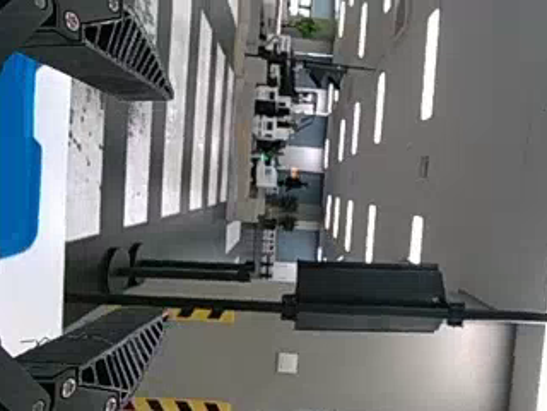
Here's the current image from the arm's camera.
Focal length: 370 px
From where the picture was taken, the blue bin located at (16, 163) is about 41.4 centimetres away.
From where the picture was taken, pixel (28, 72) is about 41.1 centimetres away.
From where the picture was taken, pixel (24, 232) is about 41.4 centimetres away.
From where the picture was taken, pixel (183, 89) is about 376.4 centimetres away.
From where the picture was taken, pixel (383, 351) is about 241.4 centimetres away.
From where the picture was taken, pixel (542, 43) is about 227.8 centimetres away.
